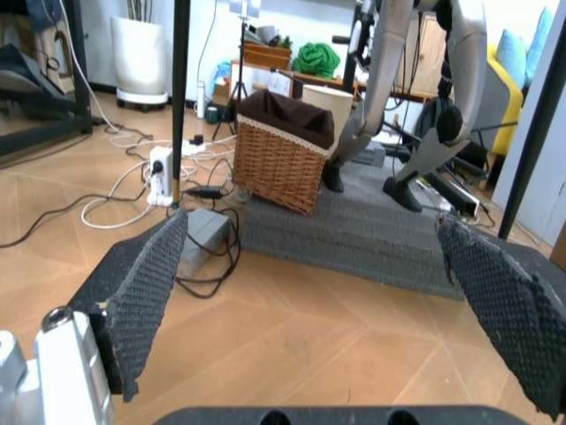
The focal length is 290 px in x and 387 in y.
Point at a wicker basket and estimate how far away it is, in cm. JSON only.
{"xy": [279, 166], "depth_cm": 94.0}
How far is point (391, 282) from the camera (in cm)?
93.6
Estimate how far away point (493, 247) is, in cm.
8.9
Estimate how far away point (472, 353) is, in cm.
75.0
